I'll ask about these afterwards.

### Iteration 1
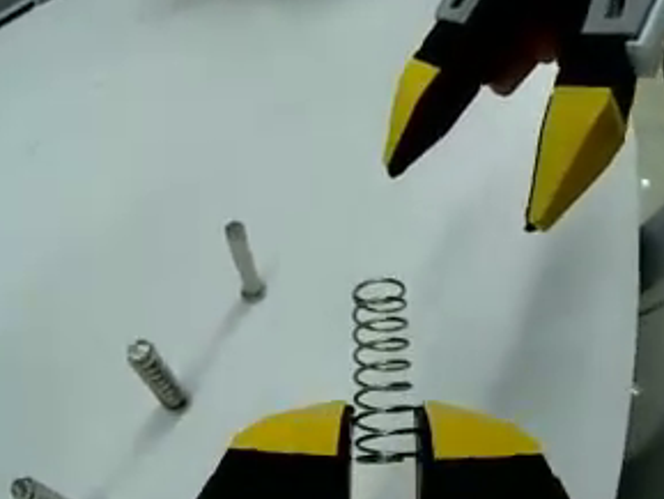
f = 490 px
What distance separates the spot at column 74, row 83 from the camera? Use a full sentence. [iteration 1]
The depth at the spot at column 74, row 83 is 547 mm.

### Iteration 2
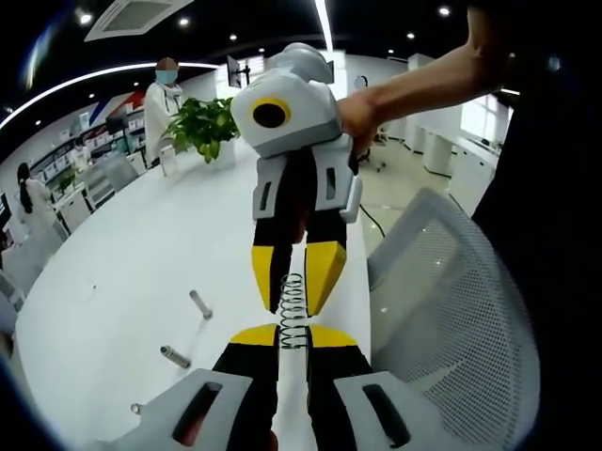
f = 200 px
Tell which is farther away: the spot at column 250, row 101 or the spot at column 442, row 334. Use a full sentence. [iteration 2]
From the camera's viewpoint, the farther of the spot at column 250, row 101 and the spot at column 442, row 334 is the spot at column 442, row 334.
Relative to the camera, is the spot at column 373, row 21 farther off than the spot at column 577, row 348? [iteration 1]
Yes.
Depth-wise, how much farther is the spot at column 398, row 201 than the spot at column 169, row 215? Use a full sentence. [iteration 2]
Taking the spot at column 169, row 215 as the reference, the spot at column 398, row 201 is farther away by 1619 mm.
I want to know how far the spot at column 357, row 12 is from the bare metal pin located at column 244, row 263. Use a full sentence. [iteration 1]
The distance from the spot at column 357, row 12 to the bare metal pin located at column 244, row 263 is 488 mm.
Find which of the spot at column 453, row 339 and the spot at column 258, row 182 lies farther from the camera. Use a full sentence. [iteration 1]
Between the spot at column 453, row 339 and the spot at column 258, row 182, the object deeper in the scene is the spot at column 258, row 182.
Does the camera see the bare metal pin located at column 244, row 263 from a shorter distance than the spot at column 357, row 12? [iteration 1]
Yes.
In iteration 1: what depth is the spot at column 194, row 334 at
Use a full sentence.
The spot at column 194, row 334 sits 287 mm from the camera.
